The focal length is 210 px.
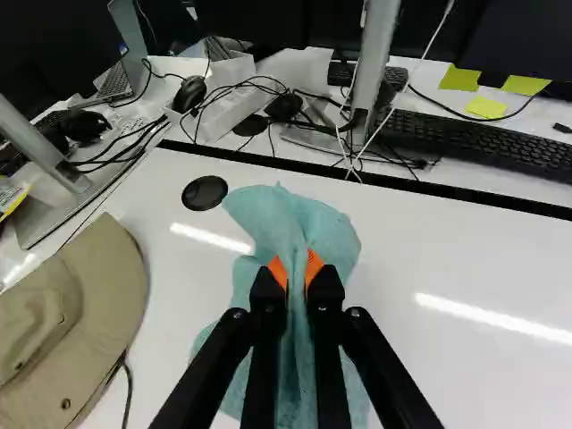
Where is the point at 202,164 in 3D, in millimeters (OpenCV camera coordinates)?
(-198, -128, 461)

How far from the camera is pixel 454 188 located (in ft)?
1.284

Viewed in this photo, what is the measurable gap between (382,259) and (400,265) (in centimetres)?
2.6

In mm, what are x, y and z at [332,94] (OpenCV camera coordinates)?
(101, -336, 553)

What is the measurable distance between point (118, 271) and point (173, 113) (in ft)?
1.240

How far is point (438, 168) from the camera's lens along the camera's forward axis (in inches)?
16.40

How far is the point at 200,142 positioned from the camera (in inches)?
19.30

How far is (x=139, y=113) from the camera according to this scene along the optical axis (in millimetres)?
652

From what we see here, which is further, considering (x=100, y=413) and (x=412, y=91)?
(x=412, y=91)

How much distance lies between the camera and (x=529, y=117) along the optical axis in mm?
494

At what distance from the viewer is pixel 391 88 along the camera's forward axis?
508 millimetres

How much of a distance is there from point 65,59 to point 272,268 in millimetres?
702

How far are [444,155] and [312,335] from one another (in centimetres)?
47.9

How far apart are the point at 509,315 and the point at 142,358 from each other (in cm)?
48.2

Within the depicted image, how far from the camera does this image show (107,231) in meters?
0.323

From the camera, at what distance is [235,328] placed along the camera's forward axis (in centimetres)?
11.5

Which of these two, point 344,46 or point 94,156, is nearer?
point 344,46

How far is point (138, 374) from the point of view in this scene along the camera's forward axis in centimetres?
25.9

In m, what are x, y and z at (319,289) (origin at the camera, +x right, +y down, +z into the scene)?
(0.015, 0.038, 0.124)

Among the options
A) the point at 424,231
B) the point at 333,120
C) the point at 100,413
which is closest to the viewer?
the point at 100,413

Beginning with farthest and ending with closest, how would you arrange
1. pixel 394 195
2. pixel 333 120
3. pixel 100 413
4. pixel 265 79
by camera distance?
pixel 265 79 → pixel 333 120 → pixel 394 195 → pixel 100 413

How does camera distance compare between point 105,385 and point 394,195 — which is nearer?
point 105,385

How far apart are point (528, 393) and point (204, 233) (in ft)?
1.574
